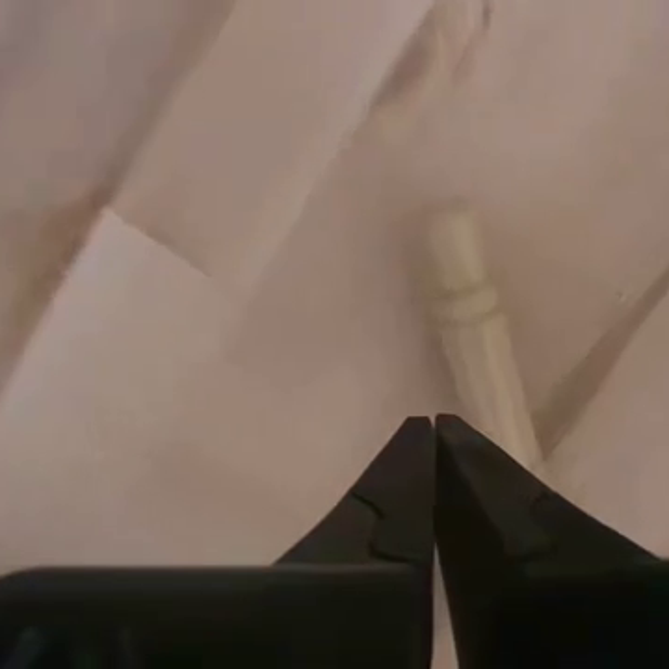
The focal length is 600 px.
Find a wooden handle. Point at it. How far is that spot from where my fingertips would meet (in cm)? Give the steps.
Where the fingertips would meet: pixel (433, 440), depth ≈ 10.9 cm
Wooden handle: pixel (472, 335), depth ≈ 15.3 cm
Forward = object depth - fingertip depth = 15.3 - 10.9 = 4.4 cm
Right of the fingertips ≈ 1.4 cm
Down from the fingertips ≈ -1.9 cm
Total distance = sqrt(forward^2 + right^2 + down^2) = sqrt(4.4^2 + 1.4^2 + (-1.9)^2) = 5.0 cm
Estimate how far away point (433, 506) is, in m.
0.073
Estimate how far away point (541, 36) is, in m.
0.150
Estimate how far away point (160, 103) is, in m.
0.156
